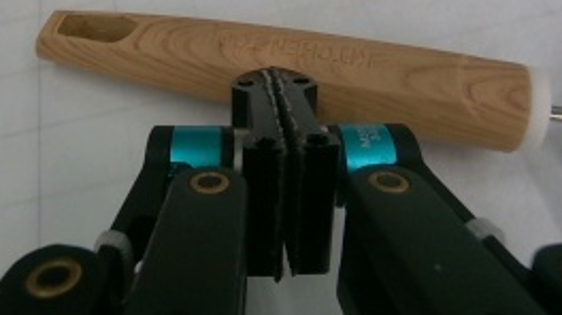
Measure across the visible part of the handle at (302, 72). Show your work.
Real size ≈ 12.6 cm
Edge pixels: (42, 29), (550, 114)
Size in pixels = √((550 − 42)² + (114 − 29)²) = 515 px
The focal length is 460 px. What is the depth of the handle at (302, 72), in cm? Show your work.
Depth = focal length × real size ÷ size in pixels = 460 × 12.6 ÷ 515 = 11.3 cm
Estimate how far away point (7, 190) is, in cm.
11.8
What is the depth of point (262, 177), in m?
0.07
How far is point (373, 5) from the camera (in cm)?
13.4
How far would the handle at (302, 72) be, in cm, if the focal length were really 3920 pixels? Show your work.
Depth = focal length × real size ÷ size in pixels = 3920 × 12.6 ÷ 515 = 95.9 cm
